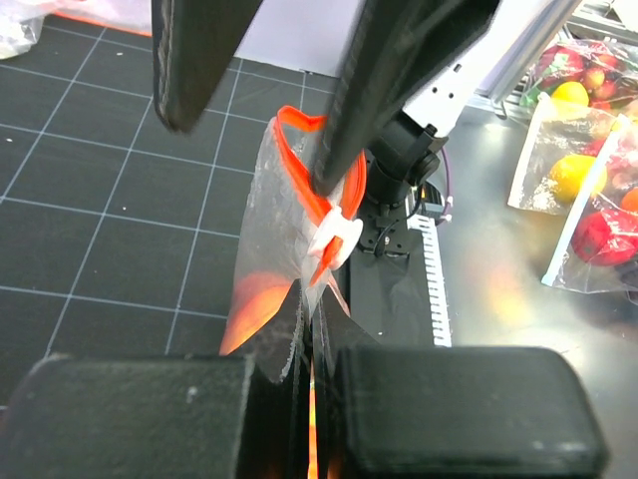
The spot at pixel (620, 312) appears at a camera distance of 559 millimetres.
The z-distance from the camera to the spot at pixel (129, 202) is 472 millimetres.
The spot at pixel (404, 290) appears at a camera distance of 495 millimetres.
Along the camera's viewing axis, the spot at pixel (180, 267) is 445 millimetres out.
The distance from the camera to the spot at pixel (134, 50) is 608 millimetres.
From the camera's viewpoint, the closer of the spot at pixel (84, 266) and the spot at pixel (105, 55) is the spot at pixel (84, 266).
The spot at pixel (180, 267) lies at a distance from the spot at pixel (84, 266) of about 100 millimetres.
